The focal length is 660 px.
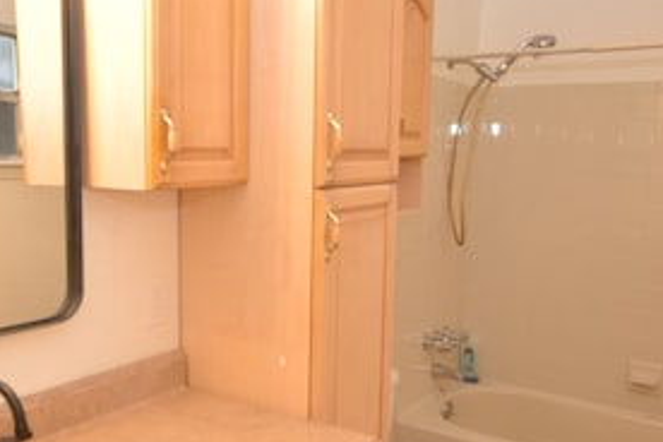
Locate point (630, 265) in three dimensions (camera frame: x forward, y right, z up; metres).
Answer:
(2.98, 1.23, -0.19)

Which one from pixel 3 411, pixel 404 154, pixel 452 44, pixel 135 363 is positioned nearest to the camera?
pixel 3 411

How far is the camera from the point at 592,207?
3.03 metres

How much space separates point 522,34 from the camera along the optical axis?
313 cm

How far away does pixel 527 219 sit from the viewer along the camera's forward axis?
3146mm

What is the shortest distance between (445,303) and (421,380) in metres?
0.40

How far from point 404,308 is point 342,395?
1174 millimetres

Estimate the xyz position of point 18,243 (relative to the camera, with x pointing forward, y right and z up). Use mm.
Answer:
(1239, -623, -45)

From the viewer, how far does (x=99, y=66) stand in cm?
122

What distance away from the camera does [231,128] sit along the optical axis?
1.36 meters

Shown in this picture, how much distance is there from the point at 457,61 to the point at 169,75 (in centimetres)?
182

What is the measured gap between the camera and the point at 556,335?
10.2ft

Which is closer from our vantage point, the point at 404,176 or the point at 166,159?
the point at 166,159

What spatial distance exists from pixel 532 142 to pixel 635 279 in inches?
28.4

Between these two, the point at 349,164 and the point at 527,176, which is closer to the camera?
the point at 349,164

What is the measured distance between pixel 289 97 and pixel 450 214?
181 cm

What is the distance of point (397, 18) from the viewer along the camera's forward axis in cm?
162

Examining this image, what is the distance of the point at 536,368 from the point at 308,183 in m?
2.17

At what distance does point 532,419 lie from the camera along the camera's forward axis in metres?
3.11

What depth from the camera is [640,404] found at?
2997mm

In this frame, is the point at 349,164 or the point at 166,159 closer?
the point at 166,159

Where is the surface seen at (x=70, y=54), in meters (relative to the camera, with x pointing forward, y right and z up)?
(1.24, -0.51, 0.32)

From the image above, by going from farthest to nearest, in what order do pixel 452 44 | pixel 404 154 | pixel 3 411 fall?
pixel 452 44, pixel 404 154, pixel 3 411
